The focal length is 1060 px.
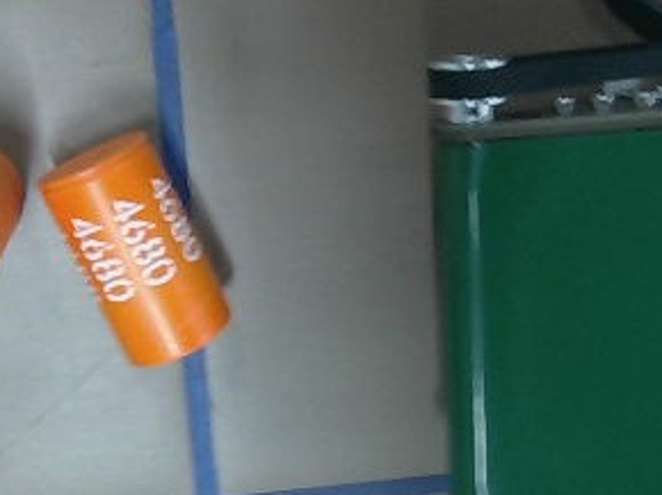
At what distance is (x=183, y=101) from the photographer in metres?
0.42

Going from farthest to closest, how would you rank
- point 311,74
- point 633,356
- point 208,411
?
point 208,411
point 311,74
point 633,356

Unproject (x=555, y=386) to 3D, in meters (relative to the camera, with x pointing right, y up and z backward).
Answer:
(0.082, -0.051, -0.394)

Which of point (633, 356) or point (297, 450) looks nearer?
point (633, 356)

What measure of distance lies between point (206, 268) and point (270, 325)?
55 mm

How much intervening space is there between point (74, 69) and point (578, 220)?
0.20 m

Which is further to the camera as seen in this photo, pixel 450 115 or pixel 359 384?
pixel 359 384

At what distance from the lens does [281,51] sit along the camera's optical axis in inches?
16.47

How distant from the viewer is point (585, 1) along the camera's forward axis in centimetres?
43.3

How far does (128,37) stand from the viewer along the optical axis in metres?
0.41

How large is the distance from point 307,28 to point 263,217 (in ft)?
0.26

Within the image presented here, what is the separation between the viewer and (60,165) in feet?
1.33

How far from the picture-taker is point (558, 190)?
37.6 centimetres

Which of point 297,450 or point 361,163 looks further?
point 297,450

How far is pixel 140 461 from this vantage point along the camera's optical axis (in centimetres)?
45.5

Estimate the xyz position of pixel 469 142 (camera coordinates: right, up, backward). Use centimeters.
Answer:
(4.7, 3.6, -36.7)

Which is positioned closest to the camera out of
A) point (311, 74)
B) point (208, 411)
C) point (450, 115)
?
point (450, 115)

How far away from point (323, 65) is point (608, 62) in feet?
0.36

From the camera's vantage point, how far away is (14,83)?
1.326 feet

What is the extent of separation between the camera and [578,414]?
0.40 m

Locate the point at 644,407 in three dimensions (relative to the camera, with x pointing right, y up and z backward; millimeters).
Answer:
(117, -60, -402)

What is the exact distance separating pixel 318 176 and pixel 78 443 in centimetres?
15.4

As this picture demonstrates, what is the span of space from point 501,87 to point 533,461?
140mm
